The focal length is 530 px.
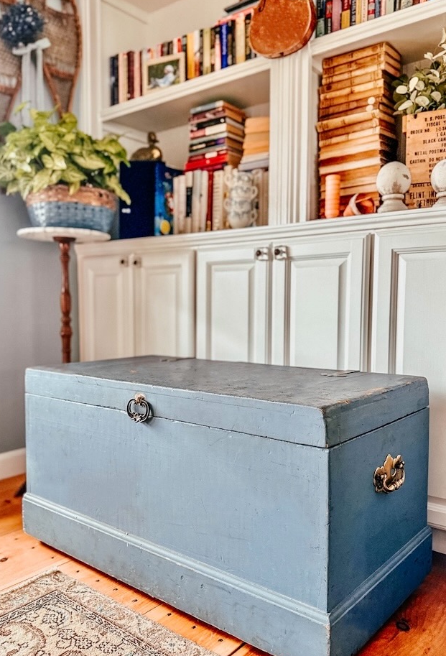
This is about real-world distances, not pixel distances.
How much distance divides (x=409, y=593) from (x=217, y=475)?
52 centimetres

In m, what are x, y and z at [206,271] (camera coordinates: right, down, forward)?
(-0.06, -0.19, 1.77)

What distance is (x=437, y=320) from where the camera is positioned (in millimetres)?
1296

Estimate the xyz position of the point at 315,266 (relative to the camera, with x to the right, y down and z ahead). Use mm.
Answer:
(264, -174, 1500)

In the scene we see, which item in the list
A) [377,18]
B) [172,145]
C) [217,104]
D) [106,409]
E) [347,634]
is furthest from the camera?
[172,145]

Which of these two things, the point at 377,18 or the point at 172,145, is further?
the point at 172,145

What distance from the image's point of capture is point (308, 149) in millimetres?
1646

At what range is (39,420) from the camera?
4.59 feet

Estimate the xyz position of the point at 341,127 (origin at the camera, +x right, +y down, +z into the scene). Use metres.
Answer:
(0.37, -0.62, 1.63)

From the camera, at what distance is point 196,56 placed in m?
1.98

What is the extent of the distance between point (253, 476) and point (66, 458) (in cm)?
59

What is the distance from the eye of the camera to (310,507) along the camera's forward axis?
35.0 inches

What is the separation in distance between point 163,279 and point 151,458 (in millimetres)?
885

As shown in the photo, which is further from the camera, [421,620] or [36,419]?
[36,419]

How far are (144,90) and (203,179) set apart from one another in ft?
1.61

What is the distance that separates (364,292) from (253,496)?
0.69 meters

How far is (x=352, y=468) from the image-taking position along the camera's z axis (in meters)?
0.93

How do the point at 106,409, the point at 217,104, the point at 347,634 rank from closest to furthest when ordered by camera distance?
the point at 347,634, the point at 106,409, the point at 217,104

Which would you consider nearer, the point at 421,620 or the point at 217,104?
the point at 421,620

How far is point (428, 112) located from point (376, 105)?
0.62 feet

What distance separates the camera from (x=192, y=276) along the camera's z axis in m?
1.81

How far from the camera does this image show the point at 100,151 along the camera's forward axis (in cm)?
176

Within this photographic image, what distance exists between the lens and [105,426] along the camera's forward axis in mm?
1225
